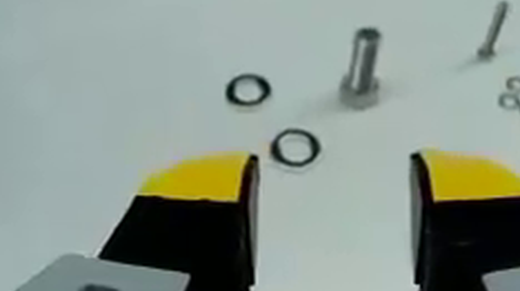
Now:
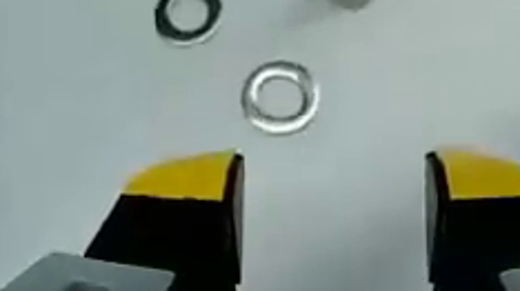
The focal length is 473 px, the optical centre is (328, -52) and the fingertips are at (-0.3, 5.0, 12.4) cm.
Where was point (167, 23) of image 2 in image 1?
[233, 95]
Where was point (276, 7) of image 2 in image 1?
[307, 99]
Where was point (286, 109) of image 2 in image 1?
[298, 158]
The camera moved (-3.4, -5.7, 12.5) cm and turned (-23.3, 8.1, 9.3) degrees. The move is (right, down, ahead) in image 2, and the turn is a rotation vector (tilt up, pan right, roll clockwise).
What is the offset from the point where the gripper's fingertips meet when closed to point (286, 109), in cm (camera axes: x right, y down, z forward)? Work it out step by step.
Match in image 1: (298, 158)
Lens distortion: too large to triangulate
Depth by eye ≈ 21.5 cm
Right of the camera ≈ -2.0 cm
Down from the camera ≈ 7.6 cm
From the fingertips = (right, down, depth) - fingertips = (-2.0, 7.6, 21.5) - (-0.3, 5.0, 12.4) = (-1.7, 2.6, 9.1) cm
Between the fingers? no
